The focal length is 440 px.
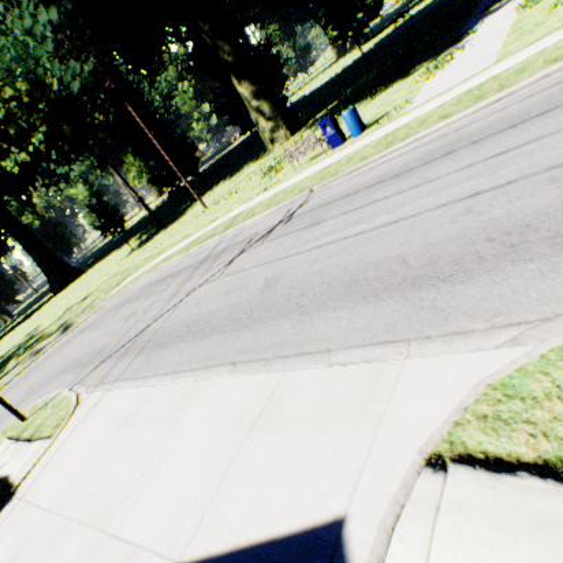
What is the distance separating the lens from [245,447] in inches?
233

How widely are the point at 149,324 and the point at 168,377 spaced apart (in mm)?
5353

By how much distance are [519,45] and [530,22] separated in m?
2.45

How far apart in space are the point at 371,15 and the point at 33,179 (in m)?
47.1

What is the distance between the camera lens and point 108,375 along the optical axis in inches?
506

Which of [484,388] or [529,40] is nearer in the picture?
[484,388]

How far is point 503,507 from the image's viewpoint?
131 inches

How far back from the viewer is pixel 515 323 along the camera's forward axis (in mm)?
5053

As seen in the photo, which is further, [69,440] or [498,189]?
[69,440]

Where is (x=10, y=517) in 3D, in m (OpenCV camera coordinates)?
(-5.97, 5.17, 8.75)

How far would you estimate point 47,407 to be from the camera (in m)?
13.7

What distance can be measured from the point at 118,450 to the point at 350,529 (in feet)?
19.3

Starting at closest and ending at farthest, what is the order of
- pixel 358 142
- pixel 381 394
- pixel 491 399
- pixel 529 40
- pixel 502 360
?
1. pixel 491 399
2. pixel 502 360
3. pixel 381 394
4. pixel 529 40
5. pixel 358 142

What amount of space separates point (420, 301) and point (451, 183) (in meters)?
3.88

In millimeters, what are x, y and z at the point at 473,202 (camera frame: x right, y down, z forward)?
(3346, -1315, 8082)

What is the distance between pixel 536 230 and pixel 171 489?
21.0 feet

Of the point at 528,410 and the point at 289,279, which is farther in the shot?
the point at 289,279

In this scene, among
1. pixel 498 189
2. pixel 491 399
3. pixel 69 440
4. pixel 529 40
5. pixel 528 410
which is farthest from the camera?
pixel 529 40

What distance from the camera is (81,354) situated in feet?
57.3

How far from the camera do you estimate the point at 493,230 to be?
6.95m

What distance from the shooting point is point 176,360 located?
1043 centimetres

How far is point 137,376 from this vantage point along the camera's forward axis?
36.6 feet

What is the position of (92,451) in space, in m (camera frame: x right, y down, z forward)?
(-4.11, 3.69, 8.89)
